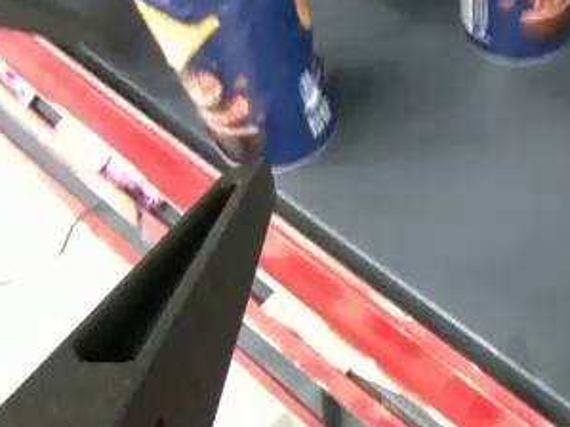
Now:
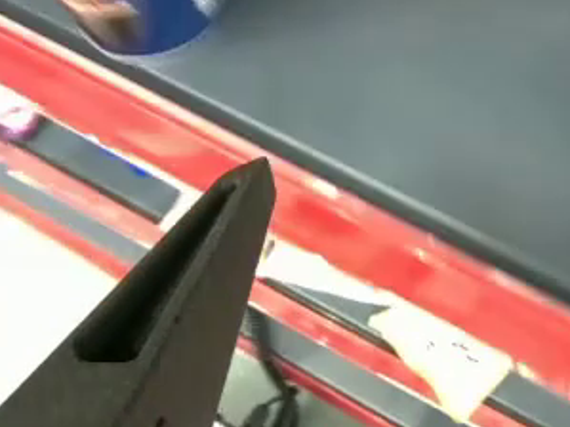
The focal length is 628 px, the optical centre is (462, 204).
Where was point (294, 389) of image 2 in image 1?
out of view
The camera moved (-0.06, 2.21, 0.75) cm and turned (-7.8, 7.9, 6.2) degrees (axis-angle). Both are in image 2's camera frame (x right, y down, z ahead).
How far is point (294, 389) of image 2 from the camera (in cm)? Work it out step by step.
Same point in image 1: out of view, so can't triangulate
Depth: about 110.6 cm
